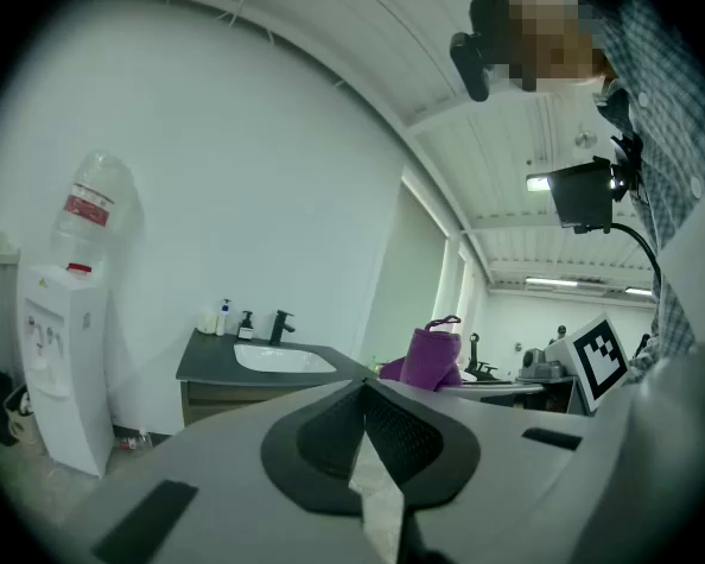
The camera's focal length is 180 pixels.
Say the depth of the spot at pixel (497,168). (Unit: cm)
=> 154.8 centimetres.
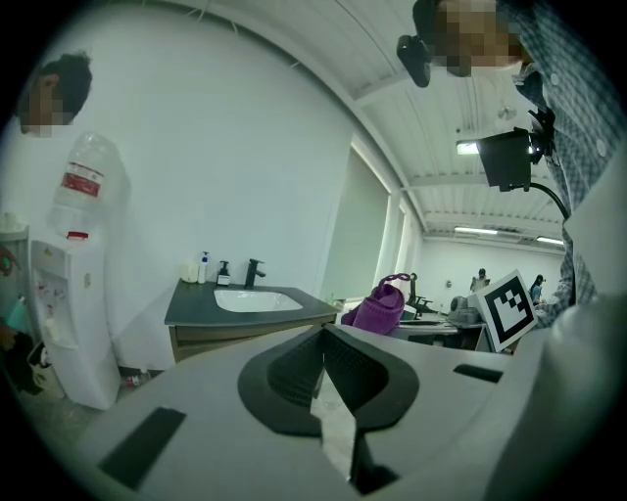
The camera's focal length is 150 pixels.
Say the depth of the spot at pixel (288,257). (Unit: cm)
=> 112.5 centimetres.
